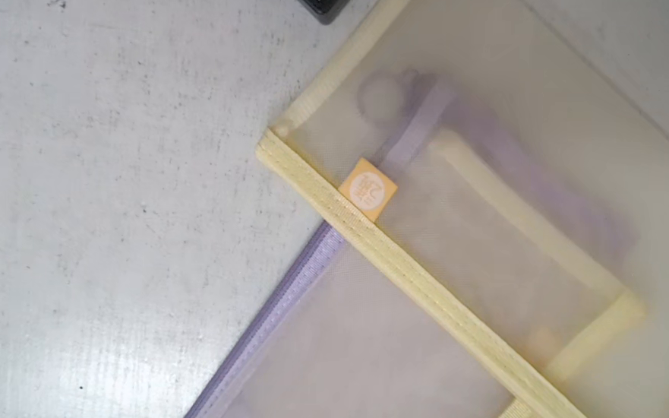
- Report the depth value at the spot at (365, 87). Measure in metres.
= 0.24
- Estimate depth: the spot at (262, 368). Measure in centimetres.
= 25
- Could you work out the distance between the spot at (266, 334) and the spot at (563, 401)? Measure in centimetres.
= 14
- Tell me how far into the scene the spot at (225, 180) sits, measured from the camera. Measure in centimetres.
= 25
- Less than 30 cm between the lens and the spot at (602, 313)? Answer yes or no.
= yes
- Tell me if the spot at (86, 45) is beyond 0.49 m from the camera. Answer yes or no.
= no
